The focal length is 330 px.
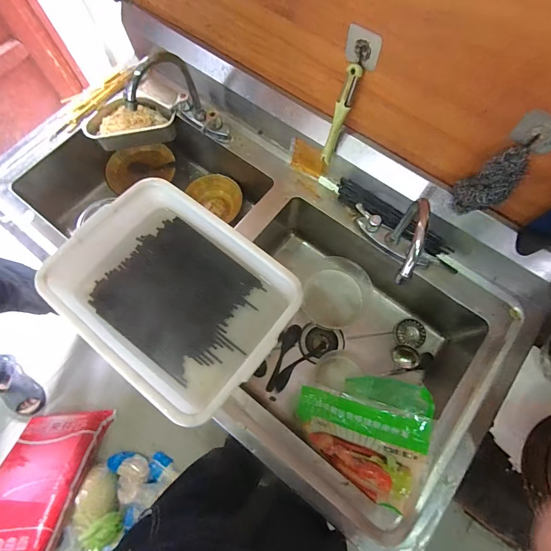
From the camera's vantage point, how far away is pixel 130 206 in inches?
25.72

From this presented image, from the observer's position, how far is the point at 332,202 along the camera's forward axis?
75.8 cm

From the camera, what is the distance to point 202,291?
2.192ft

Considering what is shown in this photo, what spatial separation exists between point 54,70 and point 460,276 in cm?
176.0

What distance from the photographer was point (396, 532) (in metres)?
0.538

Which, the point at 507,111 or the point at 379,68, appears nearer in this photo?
the point at 507,111

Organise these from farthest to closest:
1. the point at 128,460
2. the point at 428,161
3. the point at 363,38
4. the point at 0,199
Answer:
the point at 128,460 > the point at 0,199 > the point at 428,161 > the point at 363,38

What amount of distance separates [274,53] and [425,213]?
436 millimetres

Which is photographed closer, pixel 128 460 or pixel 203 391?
pixel 203 391

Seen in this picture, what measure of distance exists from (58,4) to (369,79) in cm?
151.5

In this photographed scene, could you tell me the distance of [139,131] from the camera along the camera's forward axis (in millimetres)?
839

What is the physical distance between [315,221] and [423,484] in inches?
23.27

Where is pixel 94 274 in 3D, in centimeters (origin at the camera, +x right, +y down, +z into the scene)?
(-35.7, 0.0, 66.1)

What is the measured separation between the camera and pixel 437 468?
1.853ft

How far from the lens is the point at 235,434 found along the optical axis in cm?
58.7

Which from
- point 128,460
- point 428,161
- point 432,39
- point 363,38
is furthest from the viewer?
point 128,460

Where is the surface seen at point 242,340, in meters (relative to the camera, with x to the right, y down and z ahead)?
(-0.064, 0.125, 0.639)

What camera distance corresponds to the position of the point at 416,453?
1.815 feet

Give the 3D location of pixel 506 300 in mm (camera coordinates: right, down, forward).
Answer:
(461, 51, 664)

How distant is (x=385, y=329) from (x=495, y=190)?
42.0cm

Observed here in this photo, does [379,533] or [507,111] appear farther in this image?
[379,533]

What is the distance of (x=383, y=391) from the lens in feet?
2.179

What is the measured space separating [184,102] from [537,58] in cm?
68.8
